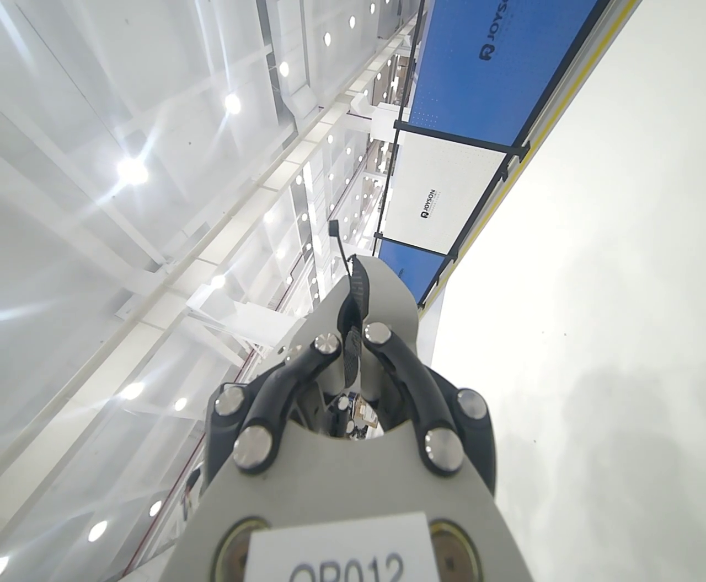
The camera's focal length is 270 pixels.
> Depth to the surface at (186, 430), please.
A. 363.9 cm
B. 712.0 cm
B
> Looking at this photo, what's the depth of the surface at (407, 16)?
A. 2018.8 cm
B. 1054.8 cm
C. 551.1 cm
B
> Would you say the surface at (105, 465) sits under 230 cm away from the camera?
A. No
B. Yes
A
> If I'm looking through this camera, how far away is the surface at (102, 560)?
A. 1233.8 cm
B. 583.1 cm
B
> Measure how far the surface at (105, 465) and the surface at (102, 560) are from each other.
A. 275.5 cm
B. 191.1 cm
A
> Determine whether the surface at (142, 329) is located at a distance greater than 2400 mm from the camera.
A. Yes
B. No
A
